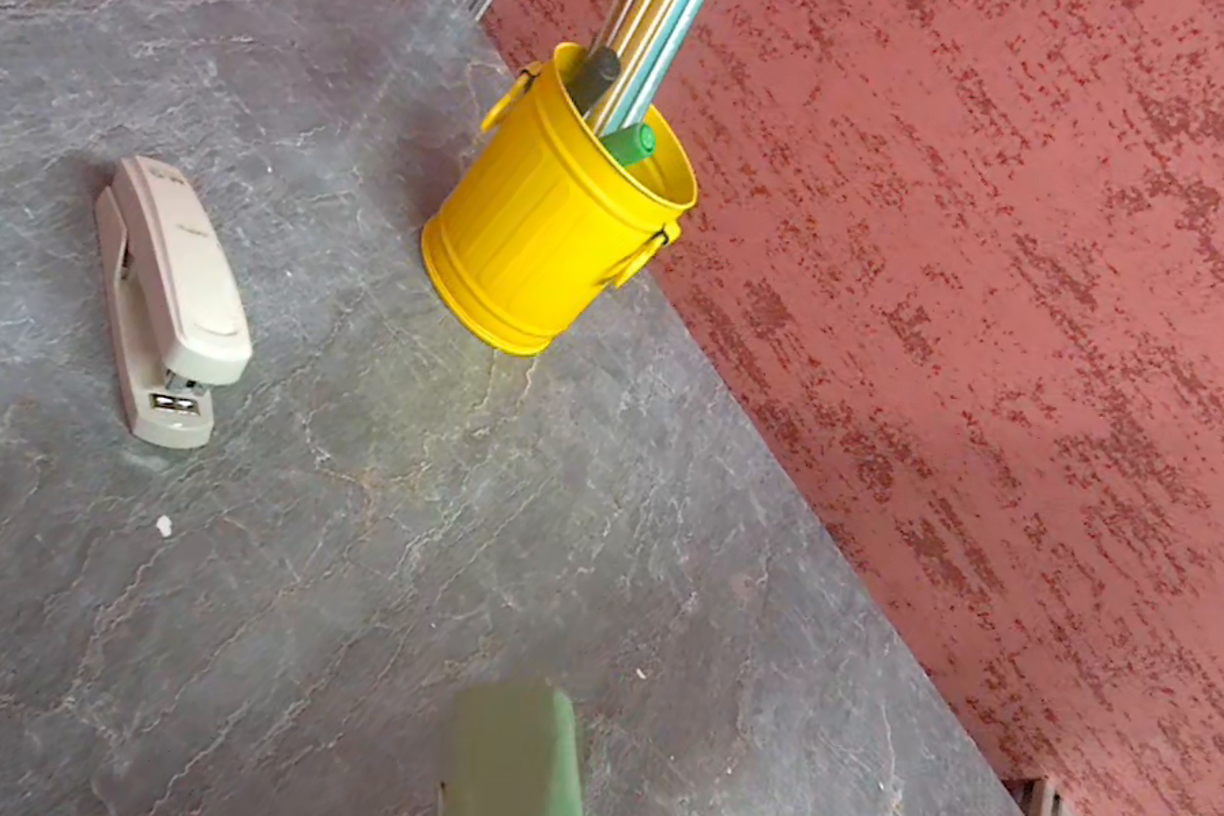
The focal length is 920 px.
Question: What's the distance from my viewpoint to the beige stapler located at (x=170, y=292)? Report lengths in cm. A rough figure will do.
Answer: Approximately 31 centimetres.

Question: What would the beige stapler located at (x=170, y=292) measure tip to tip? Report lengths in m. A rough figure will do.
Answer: It's 0.10 metres long.

